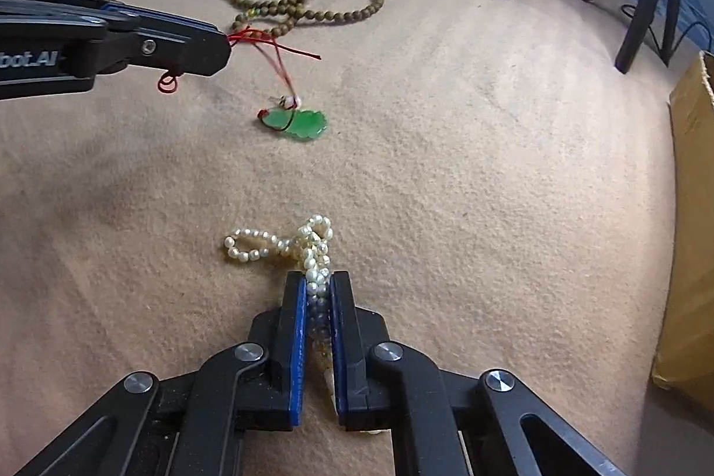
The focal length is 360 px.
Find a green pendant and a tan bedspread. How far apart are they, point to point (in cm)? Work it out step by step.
Green pendant: at (307, 123), depth ≈ 17.3 cm
Tan bedspread: at (492, 176), depth ≈ 15.5 cm
Gap in the image plane ≈ 9.1 cm
Depth gap = 17.3 - 15.5 = 1.8 cm
Distance = √(gap in the image plane² + depth gap²) = √(9.1² + 1.8²) = 9.3 cm
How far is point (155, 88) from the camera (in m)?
0.195
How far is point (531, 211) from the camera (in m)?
0.145
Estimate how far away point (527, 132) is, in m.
0.170
